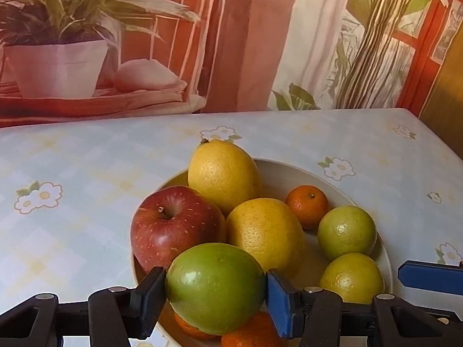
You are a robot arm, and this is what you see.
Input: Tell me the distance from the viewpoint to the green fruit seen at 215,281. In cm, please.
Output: 13.2 cm.
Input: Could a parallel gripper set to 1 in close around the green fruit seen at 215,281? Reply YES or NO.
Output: NO.
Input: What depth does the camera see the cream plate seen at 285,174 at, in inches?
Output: 11.6 in.
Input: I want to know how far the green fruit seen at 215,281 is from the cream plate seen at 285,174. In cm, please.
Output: 18.2 cm.
